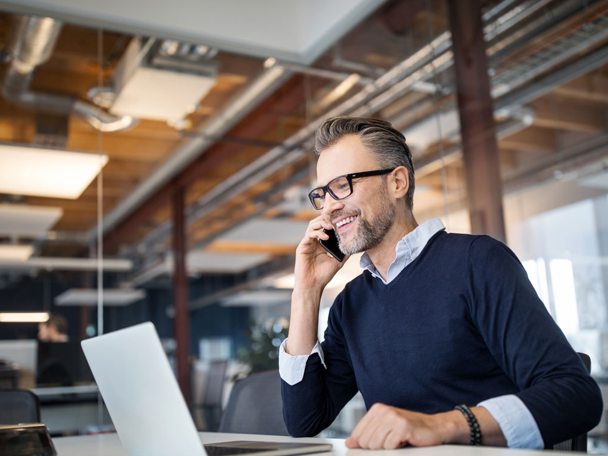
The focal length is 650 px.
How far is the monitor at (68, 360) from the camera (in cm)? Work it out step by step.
Edges: (36, 378), (93, 378)
Actual size: about 36.8 cm
Size in pixels = 93 - 36 = 57 px
Depth = focal length * actual size / size in pixels = 650 * 36.8 / 57 = 419.6 cm
